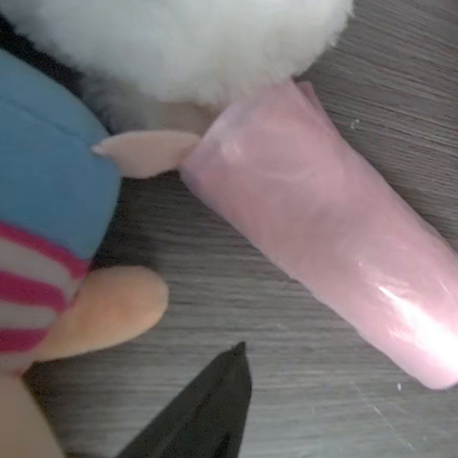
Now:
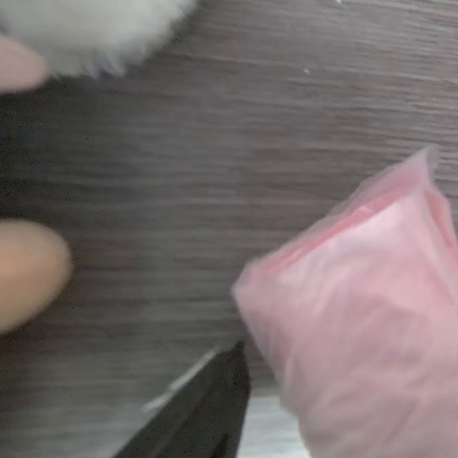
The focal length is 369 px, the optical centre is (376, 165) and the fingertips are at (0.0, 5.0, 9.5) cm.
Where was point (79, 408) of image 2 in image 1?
[139, 408]
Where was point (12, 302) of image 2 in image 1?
[139, 324]
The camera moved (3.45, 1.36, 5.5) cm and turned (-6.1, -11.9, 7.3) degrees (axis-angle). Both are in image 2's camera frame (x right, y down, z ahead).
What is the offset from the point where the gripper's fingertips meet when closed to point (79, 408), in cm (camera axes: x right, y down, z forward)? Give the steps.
Same point in image 1: (139, 408)
Lens distortion: small
With the camera's turn undone = (139, 408) rotated by (6.1, 11.9, -7.3) degrees = (270, 356)
Parallax in x = 270 - 79 = 191 px
Pixels from centre = 270 - 376 = -106 px
Depth = (focal length * move right - pixels from centre * move ahead) / parallax = (369 * 3.45 - (-106) * 5.5) / 191 = (1273.05 - (-583)) / 191 = 1856.05 / 191 = 9.7 cm
Right of the camera ~ -7.8 cm
Down from the camera ~ 6.0 cm
Offset = (right, down, depth) - fingertips = (-7.8, 6.0, 9.7) - (0.0, 5.0, 9.5) = (-7.8, 1.0, 0.2) cm
Between the fingers? no
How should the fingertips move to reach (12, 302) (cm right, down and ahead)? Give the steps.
Same point in image 1: (139, 324)
Lens distortion: small
With the camera's turn undone = (139, 324) rotated by (6.1, 11.9, -7.3) degrees = (258, 287)
Parallax in x = 258 - 12 = 246 px
Pixels from centre = 258 - 376 = -118 px
Depth = (focal length * move right - pixels from centre * move ahead) / parallax = (369 * 3.45 - (-118) * 5.5) / 246 = (1273.05 - (-649)) / 246 = 1922.05 / 246 = 7.8 cm
Right of the camera ~ -7.7 cm
Down from the camera ~ 2.7 cm
Offset = (right, down, depth) - fingertips = (-7.7, 2.7, 7.8) - (0.0, 5.0, 9.5) = (-7.7, -2.3, -1.7) cm
Between the fingers? no
